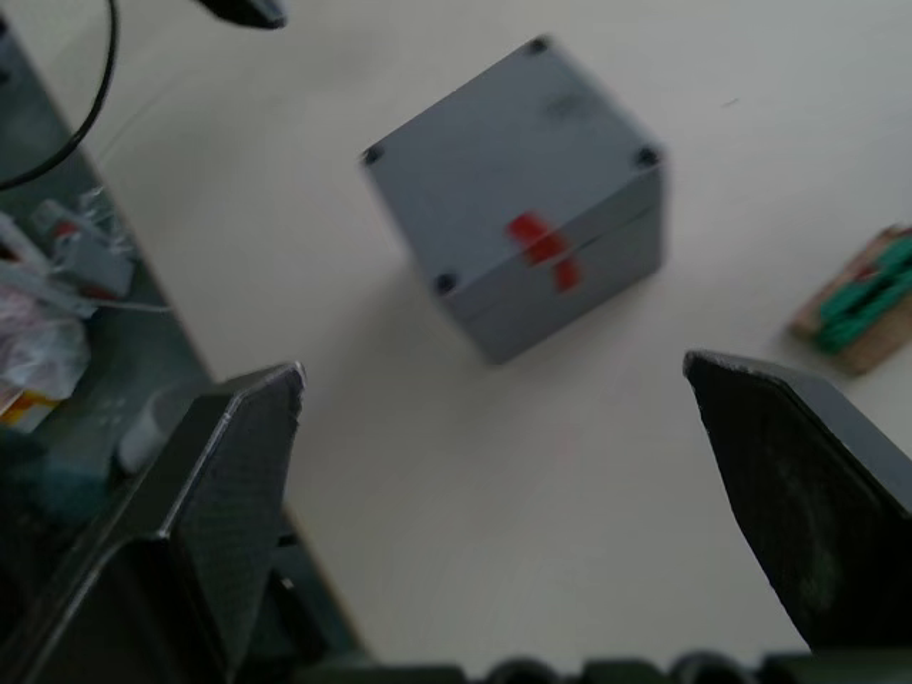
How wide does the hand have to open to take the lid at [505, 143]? roughly 7.4 cm
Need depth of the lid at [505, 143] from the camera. That's 17.2 cm.
